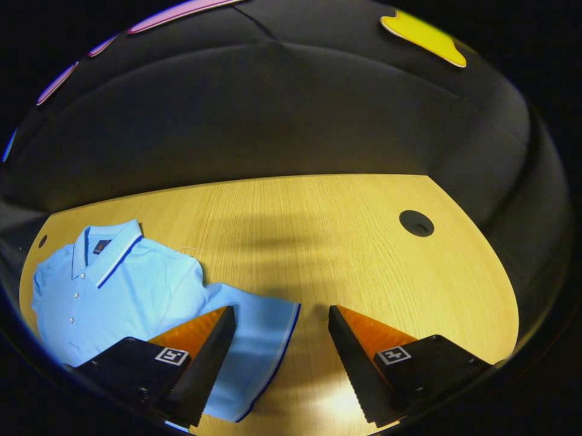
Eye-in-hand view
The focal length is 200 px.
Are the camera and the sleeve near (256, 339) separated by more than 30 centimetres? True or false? false
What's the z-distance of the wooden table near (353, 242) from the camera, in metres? 0.192 metres
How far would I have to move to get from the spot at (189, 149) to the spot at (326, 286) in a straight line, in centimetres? 25.1 centimetres
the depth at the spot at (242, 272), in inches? 6.7 inches
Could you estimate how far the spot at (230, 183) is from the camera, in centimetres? 28.6 centimetres
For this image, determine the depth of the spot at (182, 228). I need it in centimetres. 21.5 centimetres
